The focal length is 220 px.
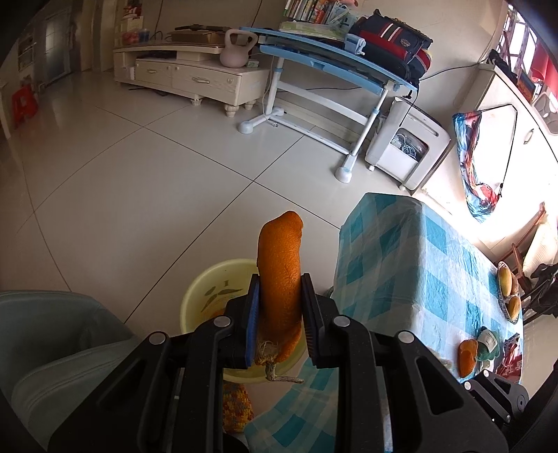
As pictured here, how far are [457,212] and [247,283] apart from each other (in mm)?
1312

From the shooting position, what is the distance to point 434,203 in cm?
105.5

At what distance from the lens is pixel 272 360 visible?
91 millimetres

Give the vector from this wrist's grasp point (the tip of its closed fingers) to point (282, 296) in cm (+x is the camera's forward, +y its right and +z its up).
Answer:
(-2.7, 0.3, 0.0)

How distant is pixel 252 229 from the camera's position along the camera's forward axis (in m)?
0.732

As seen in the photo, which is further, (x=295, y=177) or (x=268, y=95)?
(x=268, y=95)

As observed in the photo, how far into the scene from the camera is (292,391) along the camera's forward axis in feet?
1.062

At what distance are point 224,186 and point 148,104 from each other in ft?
3.448

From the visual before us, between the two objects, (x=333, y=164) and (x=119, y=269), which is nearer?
(x=119, y=269)

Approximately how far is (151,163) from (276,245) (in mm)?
939

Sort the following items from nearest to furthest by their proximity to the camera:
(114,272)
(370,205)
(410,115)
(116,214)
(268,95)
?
(370,205), (114,272), (116,214), (410,115), (268,95)

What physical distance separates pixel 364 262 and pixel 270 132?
0.989m

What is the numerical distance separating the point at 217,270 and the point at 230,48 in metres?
1.183

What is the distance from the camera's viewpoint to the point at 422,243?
9.97 inches

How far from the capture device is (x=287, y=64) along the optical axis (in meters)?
1.090

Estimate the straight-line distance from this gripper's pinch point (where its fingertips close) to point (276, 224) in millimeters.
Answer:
36

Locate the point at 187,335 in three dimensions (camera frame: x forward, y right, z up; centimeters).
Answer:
(7.5, -3.7, -4.5)

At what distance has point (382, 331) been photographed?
214 millimetres

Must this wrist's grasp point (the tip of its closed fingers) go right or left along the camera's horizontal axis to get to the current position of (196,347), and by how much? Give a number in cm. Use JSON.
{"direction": "left", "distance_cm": 2.7}

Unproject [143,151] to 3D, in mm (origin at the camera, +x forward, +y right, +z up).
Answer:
(848, -647, 364)

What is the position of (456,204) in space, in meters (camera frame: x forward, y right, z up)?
(0.957, 1.076, 0.132)

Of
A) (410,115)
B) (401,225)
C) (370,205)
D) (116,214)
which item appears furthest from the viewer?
(410,115)

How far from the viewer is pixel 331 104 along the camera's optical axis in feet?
3.298

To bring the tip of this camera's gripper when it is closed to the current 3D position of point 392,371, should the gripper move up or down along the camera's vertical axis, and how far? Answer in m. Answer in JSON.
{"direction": "down", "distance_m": 0.018}

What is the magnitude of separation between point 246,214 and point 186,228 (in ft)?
0.721

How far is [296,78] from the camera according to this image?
1.143m

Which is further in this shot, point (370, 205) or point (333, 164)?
point (333, 164)
